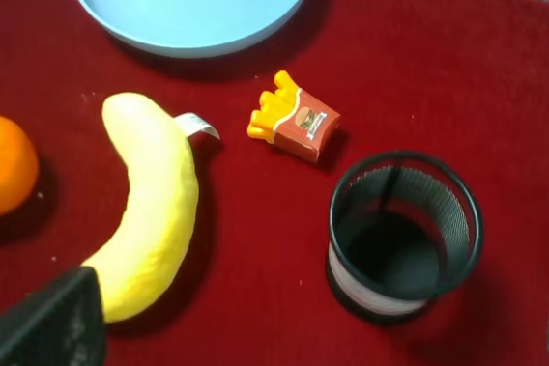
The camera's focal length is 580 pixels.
Would a 11 centimeters advance of the TCP along its approach vector fall short of the banana at (x=138, y=262)? Reply YES or NO.
YES
How should I move, left or right, to get my gripper in line with the banana at (x=138, y=262)?
left
